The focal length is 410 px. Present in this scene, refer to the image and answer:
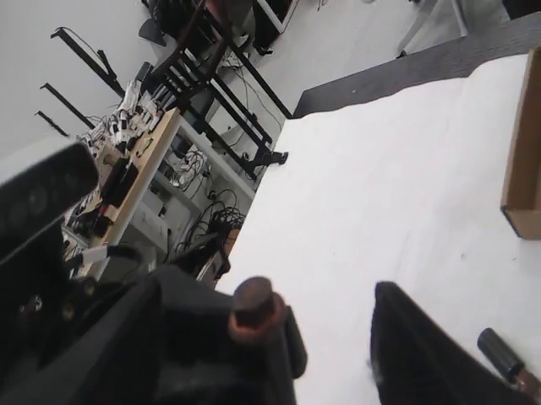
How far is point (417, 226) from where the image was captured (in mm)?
468

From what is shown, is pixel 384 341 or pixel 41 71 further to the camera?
pixel 41 71

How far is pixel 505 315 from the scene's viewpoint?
0.350m

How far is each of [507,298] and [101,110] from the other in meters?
3.331

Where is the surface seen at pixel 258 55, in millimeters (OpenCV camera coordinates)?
(-108, -1080, 3551)

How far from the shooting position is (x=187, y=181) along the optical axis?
2669 mm

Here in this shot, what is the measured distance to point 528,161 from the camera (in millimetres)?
368

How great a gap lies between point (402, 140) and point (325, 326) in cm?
25.7

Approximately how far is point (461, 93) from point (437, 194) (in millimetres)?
147

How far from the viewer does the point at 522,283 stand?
1.163ft

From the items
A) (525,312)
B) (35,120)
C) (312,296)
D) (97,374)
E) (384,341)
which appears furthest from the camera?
(35,120)

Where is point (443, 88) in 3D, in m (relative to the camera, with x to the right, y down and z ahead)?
(0.225, -0.127, 0.561)

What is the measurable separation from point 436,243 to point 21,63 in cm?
335.2

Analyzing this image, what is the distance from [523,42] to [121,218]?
4.127 feet

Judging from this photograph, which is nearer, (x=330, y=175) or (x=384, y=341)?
(x=384, y=341)

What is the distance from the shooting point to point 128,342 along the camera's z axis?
9.4 cm

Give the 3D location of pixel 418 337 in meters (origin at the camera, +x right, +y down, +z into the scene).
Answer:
(0.033, 0.034, 0.095)

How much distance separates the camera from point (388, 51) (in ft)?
6.810

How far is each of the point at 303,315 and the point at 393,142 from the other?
256 mm

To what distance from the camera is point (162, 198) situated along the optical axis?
2658 mm

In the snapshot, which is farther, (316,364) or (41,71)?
(41,71)

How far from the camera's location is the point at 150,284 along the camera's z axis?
114 mm

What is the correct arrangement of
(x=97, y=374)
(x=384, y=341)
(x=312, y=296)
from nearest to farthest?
1. (x=97, y=374)
2. (x=384, y=341)
3. (x=312, y=296)
